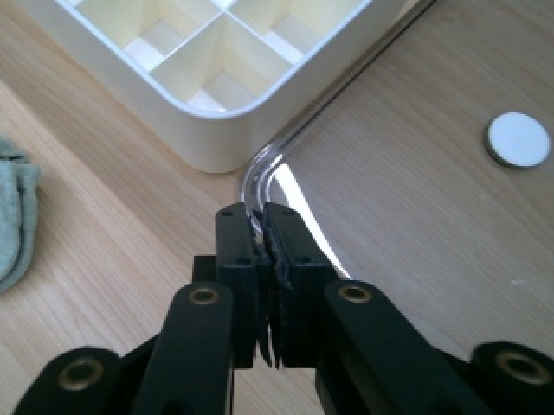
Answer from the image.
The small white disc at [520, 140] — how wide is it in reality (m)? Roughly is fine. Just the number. 0.04
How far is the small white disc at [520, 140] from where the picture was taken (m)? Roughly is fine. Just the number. 0.22
